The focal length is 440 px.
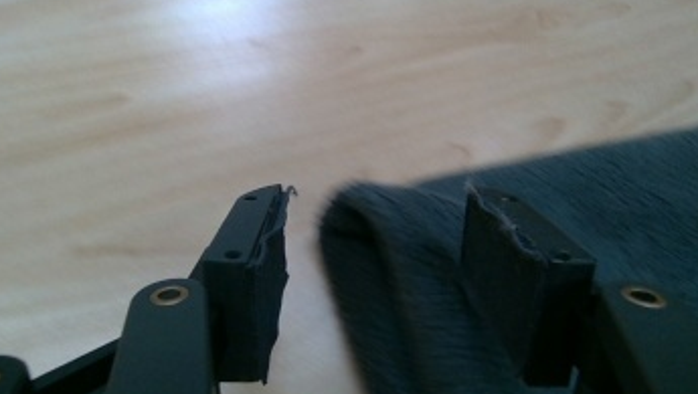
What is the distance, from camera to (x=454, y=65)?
0.201m

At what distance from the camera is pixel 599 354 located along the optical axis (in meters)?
0.069

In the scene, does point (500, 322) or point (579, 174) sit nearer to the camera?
point (500, 322)

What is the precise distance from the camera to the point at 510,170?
0.169m

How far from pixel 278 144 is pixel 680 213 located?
15.3 cm

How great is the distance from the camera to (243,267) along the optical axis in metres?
0.073

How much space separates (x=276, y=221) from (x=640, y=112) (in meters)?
0.190

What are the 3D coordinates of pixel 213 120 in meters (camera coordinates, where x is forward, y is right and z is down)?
(0.163, -0.051, -0.028)

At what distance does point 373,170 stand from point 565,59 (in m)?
0.123

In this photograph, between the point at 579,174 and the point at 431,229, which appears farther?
the point at 579,174

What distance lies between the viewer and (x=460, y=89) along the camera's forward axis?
0.193 m

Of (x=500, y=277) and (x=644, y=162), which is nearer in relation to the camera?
(x=500, y=277)

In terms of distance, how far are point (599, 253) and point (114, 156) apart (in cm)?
17.1

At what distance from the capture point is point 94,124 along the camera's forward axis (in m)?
0.153

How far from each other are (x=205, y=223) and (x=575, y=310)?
0.354 ft

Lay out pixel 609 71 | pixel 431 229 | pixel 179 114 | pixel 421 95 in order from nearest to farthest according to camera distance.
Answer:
pixel 431 229 < pixel 179 114 < pixel 421 95 < pixel 609 71

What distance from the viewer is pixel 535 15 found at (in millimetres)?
232

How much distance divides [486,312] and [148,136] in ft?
0.414

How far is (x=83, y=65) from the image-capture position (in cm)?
16.6

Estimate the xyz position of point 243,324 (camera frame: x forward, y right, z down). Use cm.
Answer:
(7.5, -1.8, 2.2)

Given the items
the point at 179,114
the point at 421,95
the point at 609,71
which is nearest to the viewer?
the point at 179,114

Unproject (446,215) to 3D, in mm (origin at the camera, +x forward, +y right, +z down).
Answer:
(135, 29, 6)

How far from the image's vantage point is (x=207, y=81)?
0.564 feet
